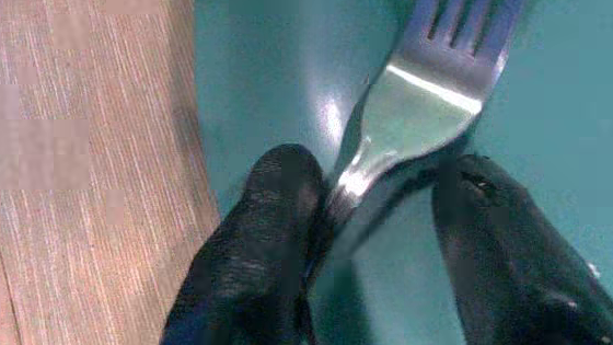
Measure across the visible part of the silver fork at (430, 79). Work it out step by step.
Real size ~ 2.5 cm
Edge pixels: (388, 60), (484, 104)
Apparent size = sqrt((484 - 388)**2 + (104 - 60)**2) = 106 px
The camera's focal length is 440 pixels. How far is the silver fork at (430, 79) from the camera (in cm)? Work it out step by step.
Depth = focal length * real size / apparent size = 440 * 2.5 / 106 = 10.4 cm
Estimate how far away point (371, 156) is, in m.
0.105
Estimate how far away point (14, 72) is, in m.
0.147
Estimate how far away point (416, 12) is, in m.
0.108
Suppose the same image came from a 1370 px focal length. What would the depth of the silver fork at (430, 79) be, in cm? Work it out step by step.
Depth = focal length * real size / apparent size = 1370 * 2.5 / 106 = 32.3 cm
